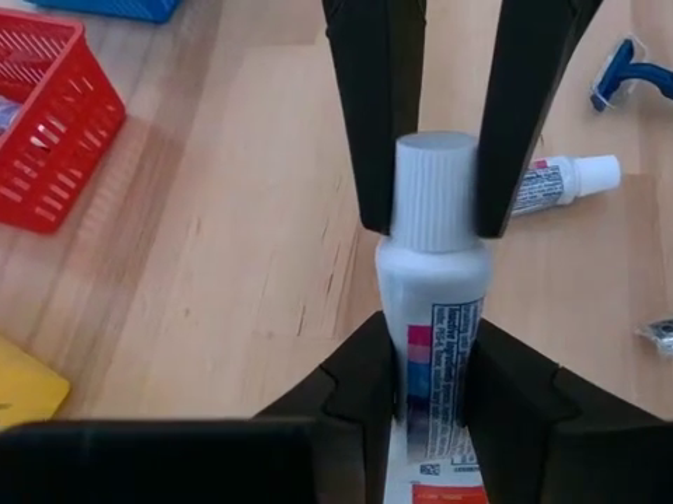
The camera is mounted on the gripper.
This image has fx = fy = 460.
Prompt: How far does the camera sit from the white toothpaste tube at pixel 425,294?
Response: About 0.079m.

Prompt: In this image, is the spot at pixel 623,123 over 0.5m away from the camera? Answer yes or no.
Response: No.

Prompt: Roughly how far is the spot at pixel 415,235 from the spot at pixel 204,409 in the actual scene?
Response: About 0.168m.

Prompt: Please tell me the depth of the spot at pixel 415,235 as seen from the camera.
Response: About 0.078m.

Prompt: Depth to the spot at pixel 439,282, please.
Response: About 0.077m.

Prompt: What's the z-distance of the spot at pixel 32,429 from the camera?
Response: About 0.039m.

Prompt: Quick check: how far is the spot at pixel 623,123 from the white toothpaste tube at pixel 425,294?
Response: About 0.197m.

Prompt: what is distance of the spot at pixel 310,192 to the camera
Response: About 0.241m.

